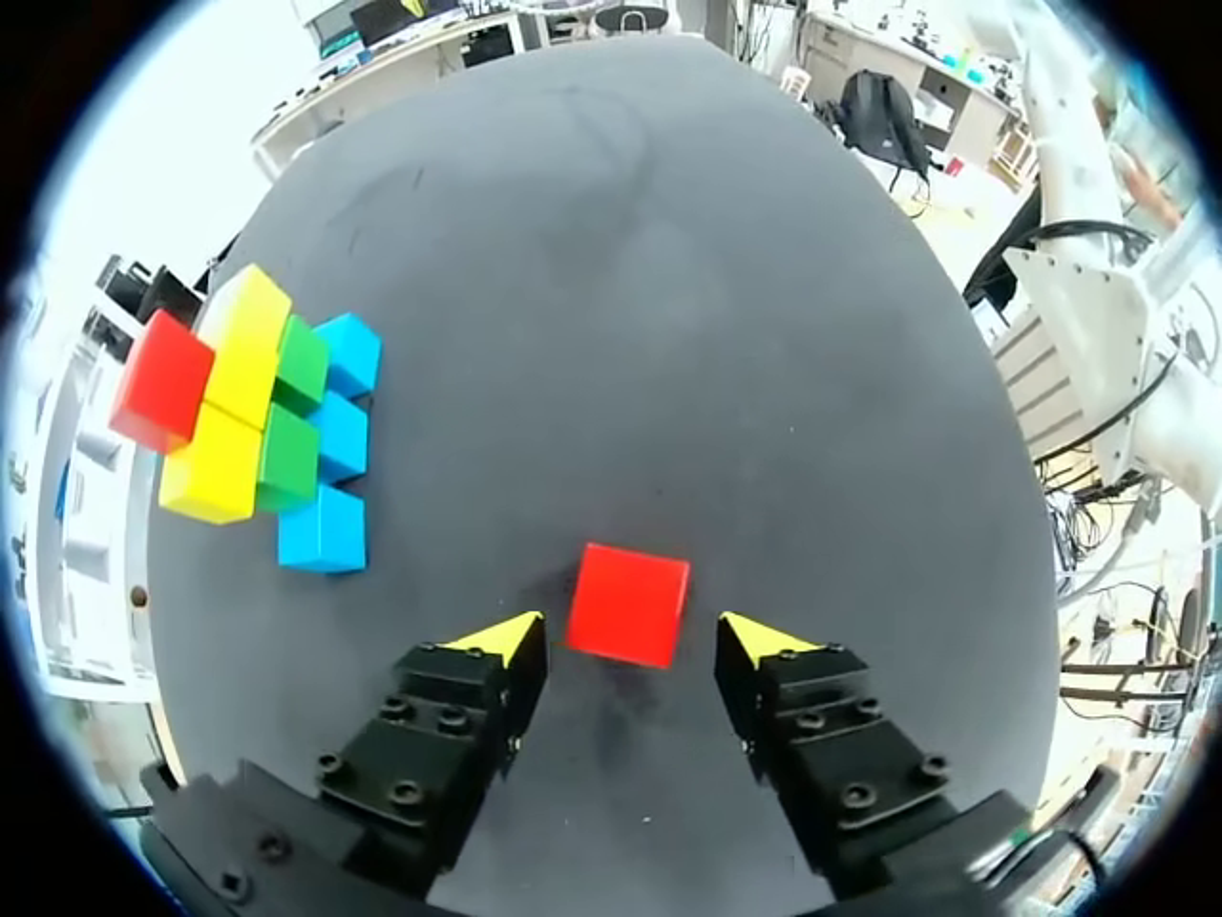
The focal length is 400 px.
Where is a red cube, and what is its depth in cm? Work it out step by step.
Pixel: (625, 612)
Edges: (575, 595), (680, 616)
Span in pixels = √((680 - 575)² + (616 - 595)²) = 107 px
True span ≈ 2.9 cm
Depth = focal length · true span / span in pixels = 400 · 2.9 / 107 = 10.8 cm
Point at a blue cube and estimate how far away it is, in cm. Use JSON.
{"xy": [354, 348], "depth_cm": 15.0}
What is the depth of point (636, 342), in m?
0.163
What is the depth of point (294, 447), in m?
0.110
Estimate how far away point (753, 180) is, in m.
0.196
